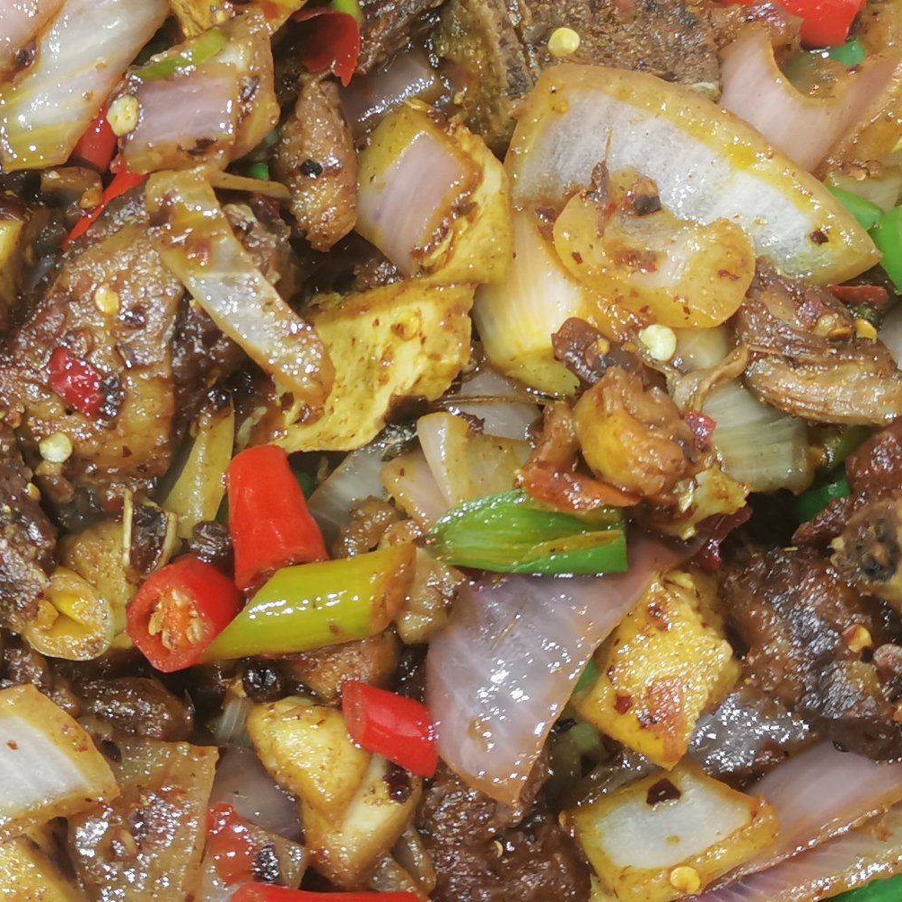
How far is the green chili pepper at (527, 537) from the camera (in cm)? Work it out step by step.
Edge pixels: (432, 527), (626, 538)
Physical span: about 2.4 cm
Apparent span = sqrt((626 - 432)^2 + (538 - 527)^2) = 194 px
Focal length: about 1910 px
Depth = focal length * physical span / apparent span = 1910 * 2.4 / 194 = 23.6 cm
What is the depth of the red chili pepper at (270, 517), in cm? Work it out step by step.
Edge pixels: (234, 455), (282, 568)
Physical span: about 1.5 cm
Apparent span = sqrt((282 - 234)^2 + (568 - 455)^2) = 123 px
Depth = focal length * physical span / apparent span = 1910 * 1.5 / 123 = 23.3 cm
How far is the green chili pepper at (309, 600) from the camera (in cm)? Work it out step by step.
Edge pixels: (206, 650), (400, 606)
Physical span: about 2.5 cm
Apparent span = sqrt((400 - 206)^2 + (650 - 606)^2) = 199 px
Depth = focal length * physical span / apparent span = 1910 * 2.5 / 199 = 24.0 cm
